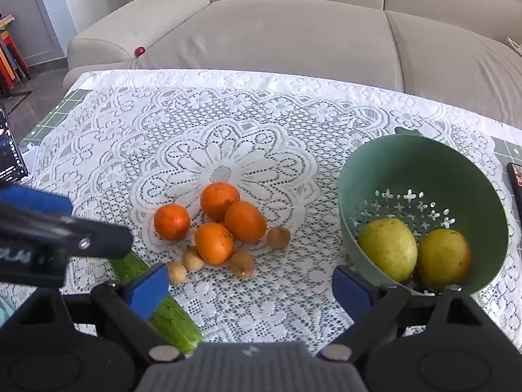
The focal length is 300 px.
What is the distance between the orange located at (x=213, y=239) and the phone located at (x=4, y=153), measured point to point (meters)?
0.453 m
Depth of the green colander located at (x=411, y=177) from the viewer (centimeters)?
33.7 cm
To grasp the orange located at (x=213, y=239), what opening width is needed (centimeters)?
3.8 cm
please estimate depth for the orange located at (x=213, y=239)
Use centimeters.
30.1 cm
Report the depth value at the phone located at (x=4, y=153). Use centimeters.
40.1 cm
